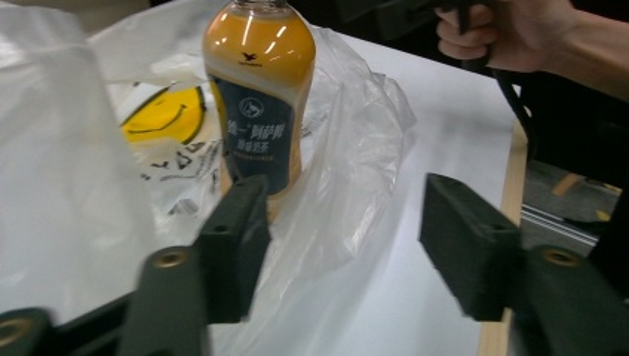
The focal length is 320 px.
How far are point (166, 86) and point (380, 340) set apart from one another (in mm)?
307

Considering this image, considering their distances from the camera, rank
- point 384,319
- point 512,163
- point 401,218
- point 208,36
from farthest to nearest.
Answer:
1. point 512,163
2. point 401,218
3. point 384,319
4. point 208,36

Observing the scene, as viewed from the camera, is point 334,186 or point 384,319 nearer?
point 384,319

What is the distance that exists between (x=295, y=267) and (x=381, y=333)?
2.58 inches

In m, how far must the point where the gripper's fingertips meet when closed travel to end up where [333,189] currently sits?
0.150

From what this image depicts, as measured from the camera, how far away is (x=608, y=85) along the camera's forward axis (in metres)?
0.285

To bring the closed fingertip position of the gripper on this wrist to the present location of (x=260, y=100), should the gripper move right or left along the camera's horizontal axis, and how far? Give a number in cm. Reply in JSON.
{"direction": "left", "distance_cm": 3.7}

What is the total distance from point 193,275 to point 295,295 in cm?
14.7

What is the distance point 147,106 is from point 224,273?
292 millimetres

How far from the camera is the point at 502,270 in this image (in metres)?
0.070

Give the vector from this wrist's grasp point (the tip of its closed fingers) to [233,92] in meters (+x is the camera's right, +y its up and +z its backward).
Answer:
(-0.051, 0.051, -0.050)

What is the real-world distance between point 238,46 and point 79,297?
17.3 cm

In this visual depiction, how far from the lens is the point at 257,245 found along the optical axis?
8.6 centimetres

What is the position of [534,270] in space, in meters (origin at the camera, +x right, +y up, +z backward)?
(0.043, -0.018, -0.062)

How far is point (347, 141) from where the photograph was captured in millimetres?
305

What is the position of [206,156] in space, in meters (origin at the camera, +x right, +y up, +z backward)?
(-0.090, 0.018, -0.269)

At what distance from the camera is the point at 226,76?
0.159m

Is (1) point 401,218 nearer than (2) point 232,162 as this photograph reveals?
No

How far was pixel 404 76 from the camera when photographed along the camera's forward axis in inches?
16.79

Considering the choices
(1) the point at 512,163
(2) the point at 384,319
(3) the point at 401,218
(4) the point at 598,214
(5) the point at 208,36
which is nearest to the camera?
(5) the point at 208,36

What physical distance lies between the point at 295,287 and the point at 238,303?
0.444 ft

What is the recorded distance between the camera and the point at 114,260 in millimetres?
205

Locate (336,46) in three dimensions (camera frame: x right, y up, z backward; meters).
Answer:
(0.029, 0.182, -0.445)

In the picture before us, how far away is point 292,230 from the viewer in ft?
0.764

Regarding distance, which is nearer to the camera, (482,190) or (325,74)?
(482,190)

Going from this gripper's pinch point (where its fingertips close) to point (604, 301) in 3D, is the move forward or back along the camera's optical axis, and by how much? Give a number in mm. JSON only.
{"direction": "back", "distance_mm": 60}

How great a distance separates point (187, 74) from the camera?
13.47 inches
